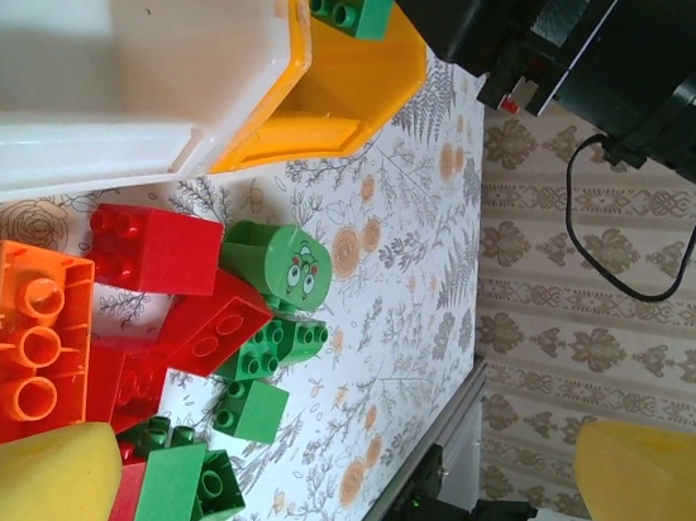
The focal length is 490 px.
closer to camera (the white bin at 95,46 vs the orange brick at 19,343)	orange brick
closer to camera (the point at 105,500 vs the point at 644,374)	point at 105,500
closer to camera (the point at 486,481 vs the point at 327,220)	point at 327,220
